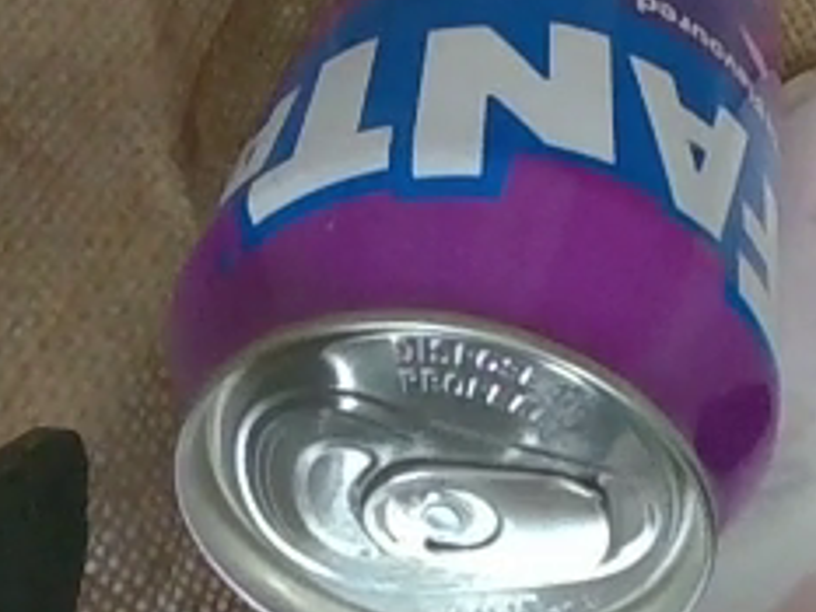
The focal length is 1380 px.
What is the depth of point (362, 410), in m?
0.127
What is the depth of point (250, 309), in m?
0.127
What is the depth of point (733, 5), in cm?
16.5
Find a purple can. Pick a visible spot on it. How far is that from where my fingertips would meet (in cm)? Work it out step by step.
Where the fingertips would meet: at (485, 458), depth ≈ 15.0 cm
Purple can: at (478, 337), depth ≈ 11.9 cm
Ahead = object depth − fingertip depth = 11.9 − 15.0 = -3.1 cm
Right of the fingertips ≈ 0.0 cm
Down from the fingertips ≈ -1.4 cm
Total distance = √(ahead² + right² + down²) = √((-3.1)² + 0.0² + (-1.4)²) = 3.4 cm
